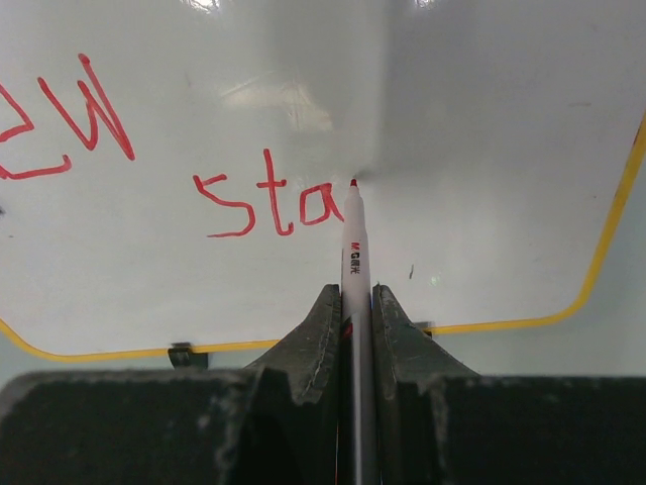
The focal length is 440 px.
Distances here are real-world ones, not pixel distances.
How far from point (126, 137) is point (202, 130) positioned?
0.105 feet

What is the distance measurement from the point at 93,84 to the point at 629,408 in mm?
195

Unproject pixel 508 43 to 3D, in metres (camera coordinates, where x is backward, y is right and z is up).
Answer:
(-0.157, 0.070, 0.075)

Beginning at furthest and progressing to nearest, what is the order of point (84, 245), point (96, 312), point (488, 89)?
point (96, 312)
point (84, 245)
point (488, 89)

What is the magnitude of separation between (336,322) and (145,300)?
178 mm

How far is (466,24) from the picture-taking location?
153 mm

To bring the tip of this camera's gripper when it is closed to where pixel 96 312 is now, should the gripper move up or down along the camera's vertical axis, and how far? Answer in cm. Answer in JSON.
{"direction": "down", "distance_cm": 2.3}

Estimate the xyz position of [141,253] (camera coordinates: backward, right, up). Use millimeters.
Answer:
(-229, -91, -5)

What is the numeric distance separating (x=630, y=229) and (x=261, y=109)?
24.8 centimetres

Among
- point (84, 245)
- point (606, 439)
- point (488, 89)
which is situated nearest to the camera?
point (606, 439)

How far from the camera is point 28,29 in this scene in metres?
0.162

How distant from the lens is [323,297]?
0.411ft

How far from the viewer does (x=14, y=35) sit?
0.164m

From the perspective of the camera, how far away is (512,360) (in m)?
0.274

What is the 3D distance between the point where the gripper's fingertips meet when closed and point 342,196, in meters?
0.067

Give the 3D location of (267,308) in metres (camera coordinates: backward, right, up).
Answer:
(-0.256, -0.031, -0.038)

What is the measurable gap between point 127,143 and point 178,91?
0.034 metres

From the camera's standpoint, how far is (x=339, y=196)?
0.204 m

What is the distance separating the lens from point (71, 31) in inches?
6.37

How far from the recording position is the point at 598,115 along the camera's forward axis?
17.2cm

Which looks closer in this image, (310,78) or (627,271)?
(310,78)

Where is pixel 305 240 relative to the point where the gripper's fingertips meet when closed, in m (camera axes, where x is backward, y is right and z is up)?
(-0.073, -0.021, 0.019)

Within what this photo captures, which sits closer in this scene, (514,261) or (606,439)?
(606,439)

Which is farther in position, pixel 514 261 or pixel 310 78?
pixel 514 261

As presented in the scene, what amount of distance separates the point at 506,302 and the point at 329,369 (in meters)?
0.202

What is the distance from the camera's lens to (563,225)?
21.1 cm

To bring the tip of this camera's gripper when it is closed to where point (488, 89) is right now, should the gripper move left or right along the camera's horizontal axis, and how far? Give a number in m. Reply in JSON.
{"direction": "right", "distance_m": 0.053}
